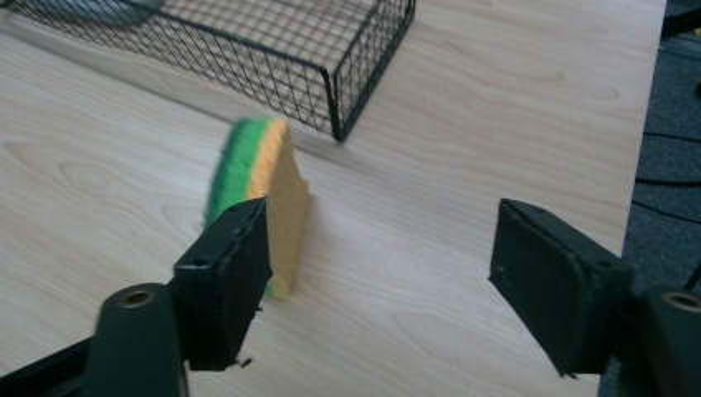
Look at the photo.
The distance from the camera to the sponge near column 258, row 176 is 15.0 cm.
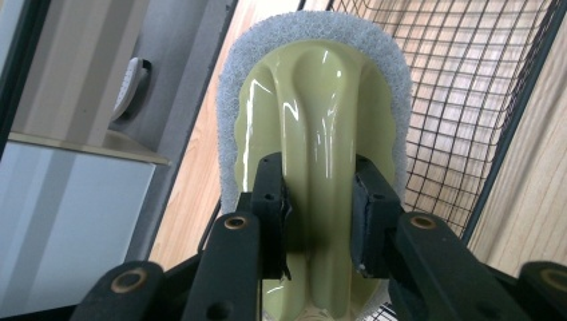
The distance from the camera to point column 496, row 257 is 20.7 cm.
